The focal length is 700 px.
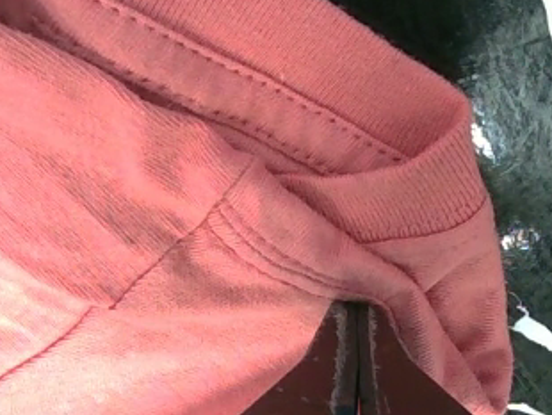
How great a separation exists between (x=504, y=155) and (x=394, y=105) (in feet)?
0.092

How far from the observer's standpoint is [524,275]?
142 mm

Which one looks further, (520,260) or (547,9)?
(520,260)

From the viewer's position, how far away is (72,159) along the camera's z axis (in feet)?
0.407

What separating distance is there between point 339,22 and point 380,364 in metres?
0.055

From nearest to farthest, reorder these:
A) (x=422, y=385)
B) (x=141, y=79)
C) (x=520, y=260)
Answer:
1. (x=422, y=385)
2. (x=141, y=79)
3. (x=520, y=260)

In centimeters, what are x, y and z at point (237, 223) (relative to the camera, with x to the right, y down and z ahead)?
(-0.6, 0.3, 12.4)

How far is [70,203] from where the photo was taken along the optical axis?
0.129 m

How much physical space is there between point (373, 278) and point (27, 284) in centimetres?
6.5

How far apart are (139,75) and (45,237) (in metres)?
0.036

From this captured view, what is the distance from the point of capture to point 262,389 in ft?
0.476

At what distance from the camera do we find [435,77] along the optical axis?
0.385 feet

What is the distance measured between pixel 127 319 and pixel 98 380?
0.064 ft

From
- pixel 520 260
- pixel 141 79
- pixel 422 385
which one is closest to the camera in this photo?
pixel 422 385

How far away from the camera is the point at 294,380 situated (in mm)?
102

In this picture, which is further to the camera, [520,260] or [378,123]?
[520,260]

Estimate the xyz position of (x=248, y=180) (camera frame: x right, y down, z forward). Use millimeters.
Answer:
(-4, -4, 120)

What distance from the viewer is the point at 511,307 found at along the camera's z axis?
0.480 feet

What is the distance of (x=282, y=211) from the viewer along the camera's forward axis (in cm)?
12.0

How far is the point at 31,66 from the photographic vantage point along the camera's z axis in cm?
11.5

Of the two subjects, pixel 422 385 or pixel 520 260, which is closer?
pixel 422 385

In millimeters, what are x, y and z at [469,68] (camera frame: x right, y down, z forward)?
(35, -25, 123)

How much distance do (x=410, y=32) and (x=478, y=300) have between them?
5.3cm
